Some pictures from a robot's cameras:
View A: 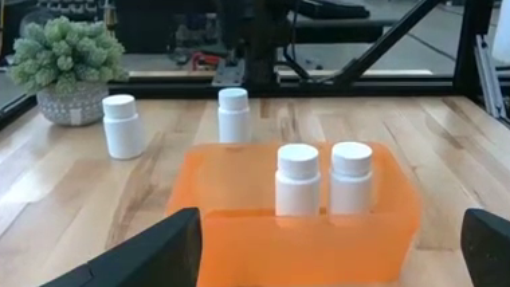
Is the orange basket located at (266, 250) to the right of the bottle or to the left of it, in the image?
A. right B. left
B.

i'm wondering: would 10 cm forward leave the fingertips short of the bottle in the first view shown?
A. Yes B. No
A.

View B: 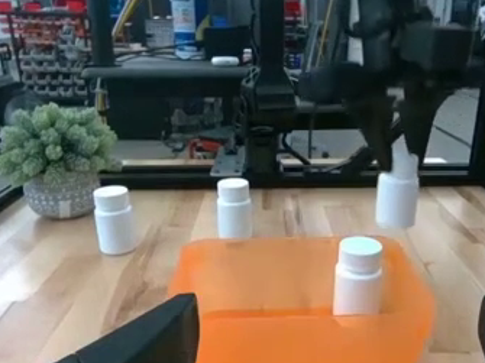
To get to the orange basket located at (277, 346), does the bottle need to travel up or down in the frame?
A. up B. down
B.

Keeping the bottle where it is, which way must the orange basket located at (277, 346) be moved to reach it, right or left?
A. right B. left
A.

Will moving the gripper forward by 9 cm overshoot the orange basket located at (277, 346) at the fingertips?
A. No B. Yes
A.

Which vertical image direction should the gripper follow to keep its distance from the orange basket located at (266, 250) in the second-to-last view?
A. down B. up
B.

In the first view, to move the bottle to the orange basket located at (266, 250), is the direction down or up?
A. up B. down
B.

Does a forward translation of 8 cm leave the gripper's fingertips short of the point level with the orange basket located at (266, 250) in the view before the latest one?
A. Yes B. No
A.

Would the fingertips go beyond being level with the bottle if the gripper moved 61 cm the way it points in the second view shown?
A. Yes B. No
A.

